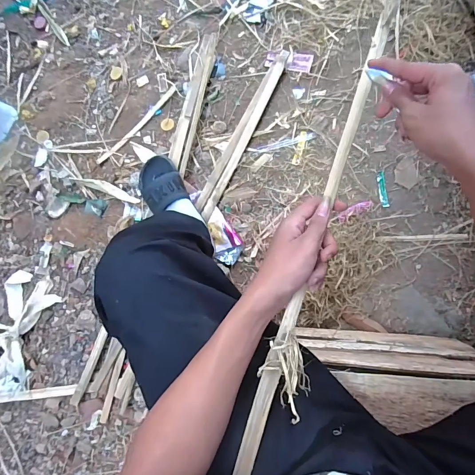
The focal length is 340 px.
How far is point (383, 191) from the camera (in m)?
0.845
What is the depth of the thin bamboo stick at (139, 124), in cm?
95.2
